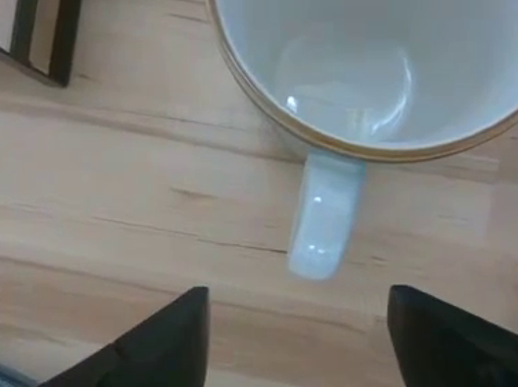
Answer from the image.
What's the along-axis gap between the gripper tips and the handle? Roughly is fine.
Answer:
23mm
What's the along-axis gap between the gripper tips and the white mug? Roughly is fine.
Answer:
137mm
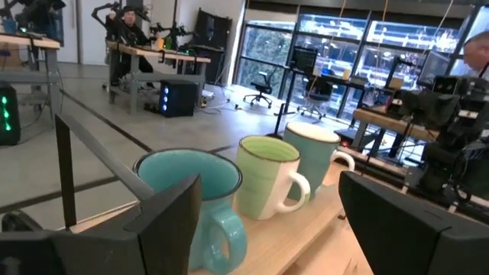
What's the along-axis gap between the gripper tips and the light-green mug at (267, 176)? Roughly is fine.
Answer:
189mm
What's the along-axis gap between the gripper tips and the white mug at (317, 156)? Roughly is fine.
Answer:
269mm
